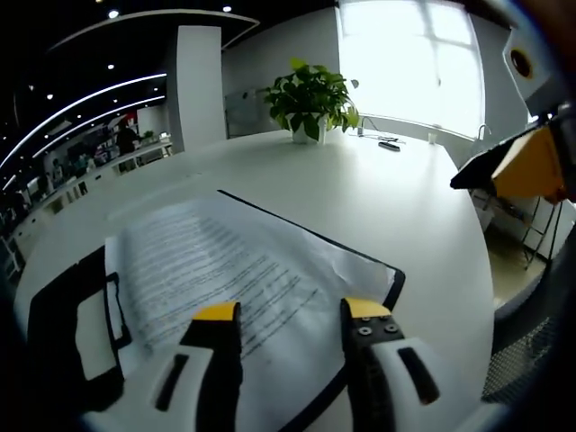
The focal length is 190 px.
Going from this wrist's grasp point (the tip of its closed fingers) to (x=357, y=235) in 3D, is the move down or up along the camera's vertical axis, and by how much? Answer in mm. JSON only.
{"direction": "up", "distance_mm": 36}

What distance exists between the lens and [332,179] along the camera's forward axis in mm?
354

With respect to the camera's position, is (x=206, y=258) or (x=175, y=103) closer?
(x=206, y=258)

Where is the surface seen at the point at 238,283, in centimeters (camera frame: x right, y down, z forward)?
(-4.1, 5.3, 13.8)

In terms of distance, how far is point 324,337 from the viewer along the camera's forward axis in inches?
3.77

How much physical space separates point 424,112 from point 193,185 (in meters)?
2.263

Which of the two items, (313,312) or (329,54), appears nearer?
(313,312)

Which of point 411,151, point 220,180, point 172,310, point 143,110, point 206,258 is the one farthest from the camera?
point 143,110

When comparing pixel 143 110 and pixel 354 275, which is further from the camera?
pixel 143 110

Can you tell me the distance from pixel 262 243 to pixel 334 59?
8.680ft

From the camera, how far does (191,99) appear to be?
2.015 metres

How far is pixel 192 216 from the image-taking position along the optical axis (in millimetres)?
235

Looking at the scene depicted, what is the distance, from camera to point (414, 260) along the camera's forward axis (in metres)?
0.160

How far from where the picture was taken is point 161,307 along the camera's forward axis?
0.110 meters

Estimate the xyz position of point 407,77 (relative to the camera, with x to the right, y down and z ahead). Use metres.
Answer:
(1.301, -1.530, 1.379)

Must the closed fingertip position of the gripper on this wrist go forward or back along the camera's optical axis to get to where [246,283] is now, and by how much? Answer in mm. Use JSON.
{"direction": "forward", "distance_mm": 22}

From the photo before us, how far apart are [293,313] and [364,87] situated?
8.018ft

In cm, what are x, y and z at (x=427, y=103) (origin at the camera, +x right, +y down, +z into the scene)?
(148.8, -122.3, 138.1)

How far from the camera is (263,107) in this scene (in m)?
2.733

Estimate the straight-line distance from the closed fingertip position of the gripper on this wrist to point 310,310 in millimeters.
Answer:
11

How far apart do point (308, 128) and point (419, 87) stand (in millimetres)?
1891

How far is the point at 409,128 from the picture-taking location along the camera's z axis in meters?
1.631

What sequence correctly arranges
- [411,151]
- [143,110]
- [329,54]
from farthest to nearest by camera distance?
1. [143,110]
2. [329,54]
3. [411,151]

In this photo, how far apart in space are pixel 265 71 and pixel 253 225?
3273 millimetres

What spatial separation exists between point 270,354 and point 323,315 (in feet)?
0.140

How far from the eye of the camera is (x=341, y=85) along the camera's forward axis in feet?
1.990

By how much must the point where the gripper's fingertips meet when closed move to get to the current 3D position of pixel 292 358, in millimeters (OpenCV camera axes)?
(-2, 23, -30)
